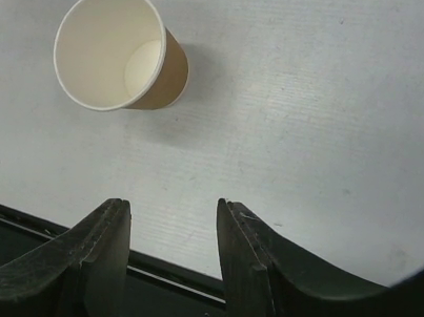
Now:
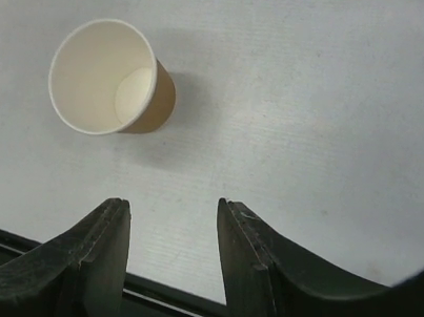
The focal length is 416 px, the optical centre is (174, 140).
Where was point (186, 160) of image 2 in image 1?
[200, 136]
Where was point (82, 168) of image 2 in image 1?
[92, 146]
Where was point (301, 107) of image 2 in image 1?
[322, 79]
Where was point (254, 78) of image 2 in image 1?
[271, 48]
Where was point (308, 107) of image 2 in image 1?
[330, 79]
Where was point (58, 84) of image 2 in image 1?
[63, 57]
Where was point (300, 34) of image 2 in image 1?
out of view
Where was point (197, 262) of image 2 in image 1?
[211, 243]
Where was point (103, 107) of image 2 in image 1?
[113, 82]
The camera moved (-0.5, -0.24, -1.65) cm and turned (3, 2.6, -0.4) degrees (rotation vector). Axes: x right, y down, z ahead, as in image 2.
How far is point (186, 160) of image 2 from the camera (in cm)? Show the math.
Same point in image 1: (200, 136)
Lens distortion: small
With the camera's turn undone = (200, 136) rotated by (-3, -2.6, 0.4) degrees = (181, 158)
Disparity in x = 181 - 186 = -5 px, too small to triangulate
Estimated depth: about 36.8 cm
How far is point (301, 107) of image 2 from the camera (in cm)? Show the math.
Same point in image 1: (322, 79)
Lens distortion: small
With the camera's turn undone = (322, 79) rotated by (-3, -2.6, 0.4) degrees = (301, 103)
Disparity in y = 103 - 107 = -4 px, too small to triangulate
Estimated depth: about 34.2 cm
